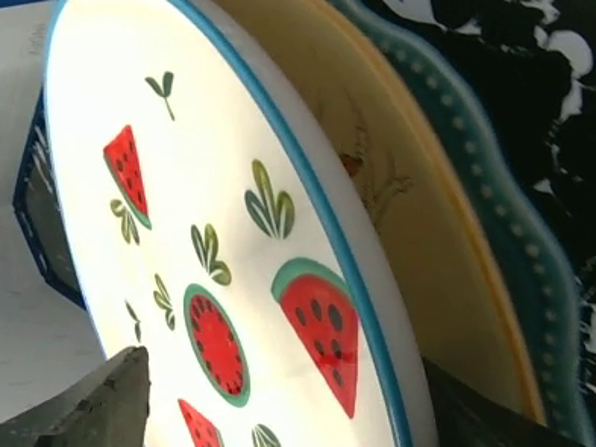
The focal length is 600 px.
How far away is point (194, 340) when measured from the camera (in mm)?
213

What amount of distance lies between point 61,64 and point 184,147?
0.184 feet

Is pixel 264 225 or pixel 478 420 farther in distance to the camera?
pixel 264 225

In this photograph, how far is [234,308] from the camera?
184 mm

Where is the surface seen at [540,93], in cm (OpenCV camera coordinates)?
(5.0, -2.7, 12.8)

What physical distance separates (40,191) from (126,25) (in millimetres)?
314

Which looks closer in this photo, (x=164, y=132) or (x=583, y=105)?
(x=583, y=105)

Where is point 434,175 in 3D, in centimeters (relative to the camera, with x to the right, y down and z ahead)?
(2.5, -0.9, 10.9)

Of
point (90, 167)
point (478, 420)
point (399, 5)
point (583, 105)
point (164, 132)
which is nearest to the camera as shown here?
point (478, 420)

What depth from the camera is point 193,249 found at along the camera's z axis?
0.630 feet

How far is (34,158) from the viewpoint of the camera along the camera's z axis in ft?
1.374

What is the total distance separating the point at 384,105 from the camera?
0.115m

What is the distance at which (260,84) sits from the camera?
105mm

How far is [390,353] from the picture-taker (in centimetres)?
9.6

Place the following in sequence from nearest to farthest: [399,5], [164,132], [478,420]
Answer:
[478,420] → [399,5] → [164,132]

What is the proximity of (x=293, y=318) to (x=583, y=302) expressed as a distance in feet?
0.232

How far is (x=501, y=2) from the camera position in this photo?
0.423 feet

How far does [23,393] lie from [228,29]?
0.288m

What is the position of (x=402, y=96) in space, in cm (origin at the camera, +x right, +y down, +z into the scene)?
(1.9, -2.3, 11.1)

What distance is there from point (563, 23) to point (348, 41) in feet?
0.139

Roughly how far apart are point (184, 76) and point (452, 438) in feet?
0.354

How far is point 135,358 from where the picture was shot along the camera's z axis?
13.4 cm

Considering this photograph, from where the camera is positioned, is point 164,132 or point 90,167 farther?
point 90,167
